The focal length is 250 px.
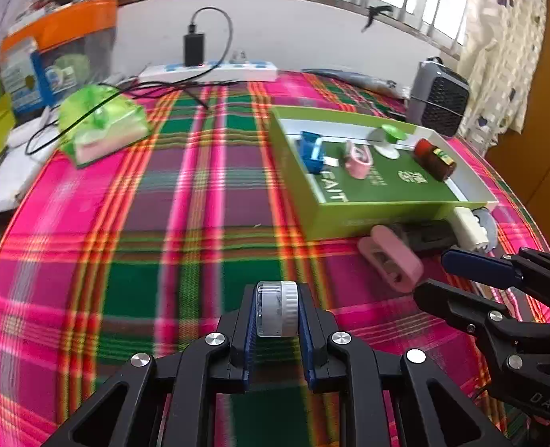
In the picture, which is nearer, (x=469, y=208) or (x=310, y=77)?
(x=469, y=208)

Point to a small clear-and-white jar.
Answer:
(276, 307)

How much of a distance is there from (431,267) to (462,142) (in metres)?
0.433

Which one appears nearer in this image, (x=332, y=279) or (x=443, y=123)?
(x=332, y=279)

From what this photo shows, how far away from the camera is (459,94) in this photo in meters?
0.279

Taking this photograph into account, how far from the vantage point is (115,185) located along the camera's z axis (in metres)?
0.179

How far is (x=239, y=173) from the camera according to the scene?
0.674 ft

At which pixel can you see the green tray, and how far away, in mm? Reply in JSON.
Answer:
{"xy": [374, 211], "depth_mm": 151}

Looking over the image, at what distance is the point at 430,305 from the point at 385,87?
0.520m

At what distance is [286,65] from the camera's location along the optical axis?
573mm

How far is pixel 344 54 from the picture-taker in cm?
56.7

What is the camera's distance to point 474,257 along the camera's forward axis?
115 millimetres

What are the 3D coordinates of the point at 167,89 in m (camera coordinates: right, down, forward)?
(-0.181, -0.228, 0.340)

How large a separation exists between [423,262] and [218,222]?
0.160 metres

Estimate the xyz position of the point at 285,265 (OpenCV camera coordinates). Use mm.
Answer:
(6, 26, 152)

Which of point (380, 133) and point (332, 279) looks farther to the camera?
point (380, 133)

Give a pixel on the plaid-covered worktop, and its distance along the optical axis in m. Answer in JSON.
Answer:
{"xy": [155, 236], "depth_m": 0.153}

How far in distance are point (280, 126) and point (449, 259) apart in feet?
0.567

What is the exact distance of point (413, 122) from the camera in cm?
33.5

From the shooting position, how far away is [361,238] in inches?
6.62
